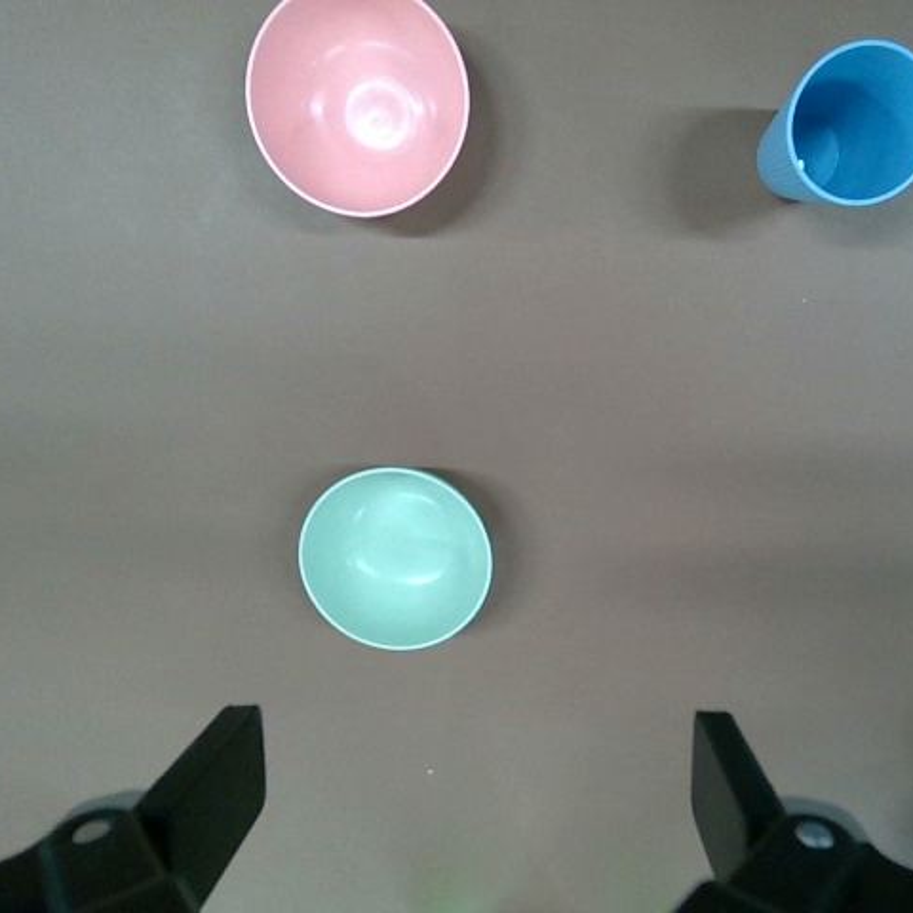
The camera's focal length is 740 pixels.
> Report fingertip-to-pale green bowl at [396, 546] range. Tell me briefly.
40.8 cm, roughly.
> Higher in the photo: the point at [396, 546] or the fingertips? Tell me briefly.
The point at [396, 546] is higher in the photo.
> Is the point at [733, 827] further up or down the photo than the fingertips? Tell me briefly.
In the photo, the point at [733, 827] appears further down.
